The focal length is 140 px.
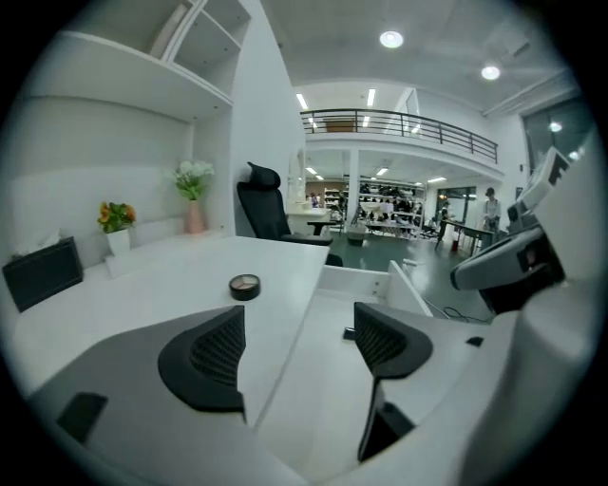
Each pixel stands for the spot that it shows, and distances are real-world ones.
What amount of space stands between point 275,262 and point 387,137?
4.49 m

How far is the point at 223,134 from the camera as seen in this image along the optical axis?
16.61 inches

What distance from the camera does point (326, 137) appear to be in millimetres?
3460

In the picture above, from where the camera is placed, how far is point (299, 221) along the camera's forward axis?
5.075 ft

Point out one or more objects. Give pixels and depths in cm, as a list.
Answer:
- round compact (245,286): 19.3 cm

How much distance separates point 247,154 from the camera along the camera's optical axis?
0.82m

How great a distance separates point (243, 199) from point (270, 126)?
0.80 metres

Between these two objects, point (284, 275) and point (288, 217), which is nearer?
point (284, 275)

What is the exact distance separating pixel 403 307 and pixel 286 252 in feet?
1.03

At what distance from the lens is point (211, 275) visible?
9.49 inches

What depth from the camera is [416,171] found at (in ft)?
11.60

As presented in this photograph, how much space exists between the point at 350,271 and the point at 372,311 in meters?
0.35

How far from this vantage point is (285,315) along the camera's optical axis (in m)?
0.17

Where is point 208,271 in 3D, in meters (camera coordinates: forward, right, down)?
(0.253, -0.186, 0.067)

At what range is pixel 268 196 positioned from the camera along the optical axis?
1003 mm

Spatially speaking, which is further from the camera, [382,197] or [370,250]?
[382,197]

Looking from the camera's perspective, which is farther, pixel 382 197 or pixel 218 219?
pixel 382 197

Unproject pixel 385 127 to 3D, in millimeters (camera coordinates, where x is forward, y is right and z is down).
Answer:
(3103, 2390, -3168)
